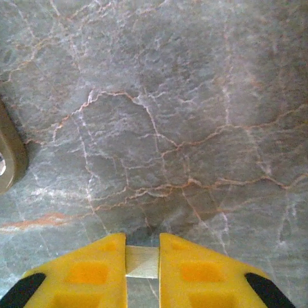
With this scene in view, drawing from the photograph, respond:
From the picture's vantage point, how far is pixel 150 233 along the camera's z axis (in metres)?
0.097

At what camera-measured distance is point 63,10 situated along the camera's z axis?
72 mm

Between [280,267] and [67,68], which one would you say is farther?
[280,267]

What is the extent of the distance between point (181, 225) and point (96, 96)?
0.183ft

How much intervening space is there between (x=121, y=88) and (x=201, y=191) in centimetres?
4.5

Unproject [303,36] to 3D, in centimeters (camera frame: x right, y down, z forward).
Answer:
(4.3, -3.4, 7.3)

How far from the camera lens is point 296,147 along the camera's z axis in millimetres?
83

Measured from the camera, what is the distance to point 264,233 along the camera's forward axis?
9.5 cm

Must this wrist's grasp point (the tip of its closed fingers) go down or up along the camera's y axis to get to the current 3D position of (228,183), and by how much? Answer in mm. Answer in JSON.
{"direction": "up", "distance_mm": 24}

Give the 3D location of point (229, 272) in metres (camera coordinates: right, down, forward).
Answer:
(0.019, 0.030, 0.065)

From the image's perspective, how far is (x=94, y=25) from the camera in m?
0.073

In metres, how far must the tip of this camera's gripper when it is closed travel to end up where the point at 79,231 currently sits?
0.027

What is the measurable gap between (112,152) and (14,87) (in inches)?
1.51

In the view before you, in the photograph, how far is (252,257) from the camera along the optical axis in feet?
0.324

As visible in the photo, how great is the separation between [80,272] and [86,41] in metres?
0.068

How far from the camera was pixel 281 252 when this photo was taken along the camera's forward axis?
9.7 cm

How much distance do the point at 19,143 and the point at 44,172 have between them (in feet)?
0.043

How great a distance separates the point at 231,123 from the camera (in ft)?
0.267

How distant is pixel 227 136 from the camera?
8.3cm

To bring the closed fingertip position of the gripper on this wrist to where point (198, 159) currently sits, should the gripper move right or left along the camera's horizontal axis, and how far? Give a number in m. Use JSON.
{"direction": "right", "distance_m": 0.018}

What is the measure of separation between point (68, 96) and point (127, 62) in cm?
2.2

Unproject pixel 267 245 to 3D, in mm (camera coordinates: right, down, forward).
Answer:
(43, 35, 97)

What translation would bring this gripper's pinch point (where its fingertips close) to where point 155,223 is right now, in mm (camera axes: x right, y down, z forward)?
(4, -8, 1)

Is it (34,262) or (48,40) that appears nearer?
(48,40)
